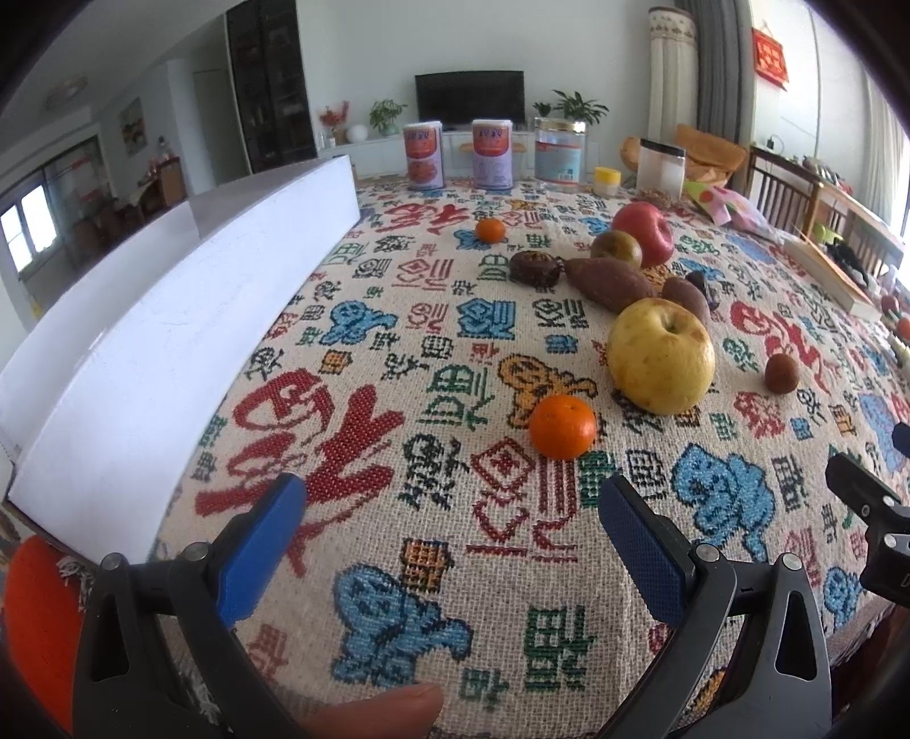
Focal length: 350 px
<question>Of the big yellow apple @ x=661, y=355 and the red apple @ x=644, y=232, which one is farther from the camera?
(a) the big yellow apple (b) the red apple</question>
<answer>b</answer>
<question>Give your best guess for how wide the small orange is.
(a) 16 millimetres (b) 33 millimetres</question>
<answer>b</answer>
